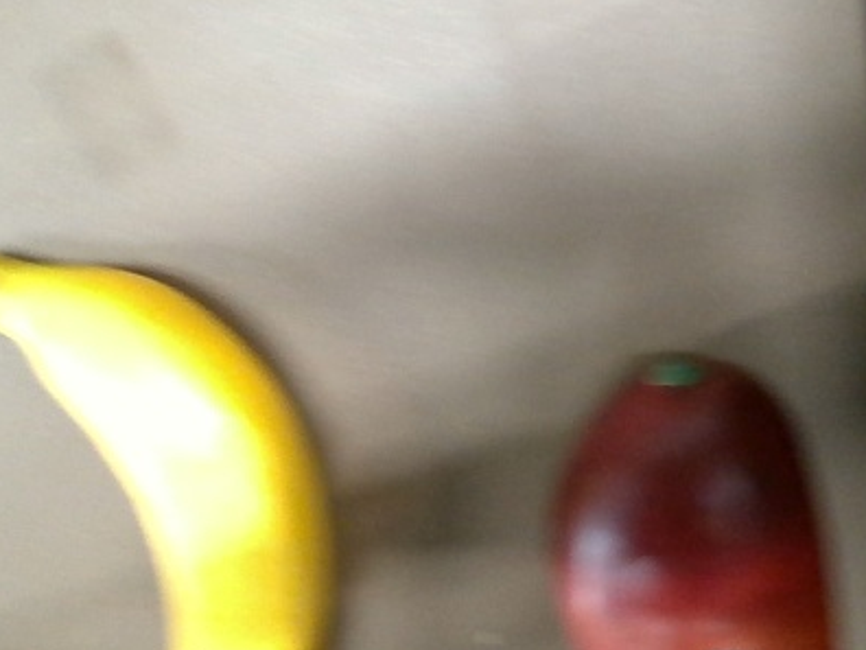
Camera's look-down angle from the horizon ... 74°
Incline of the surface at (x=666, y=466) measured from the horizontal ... 29°
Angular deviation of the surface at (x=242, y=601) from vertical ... 81°
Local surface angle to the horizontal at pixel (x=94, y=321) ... 31°
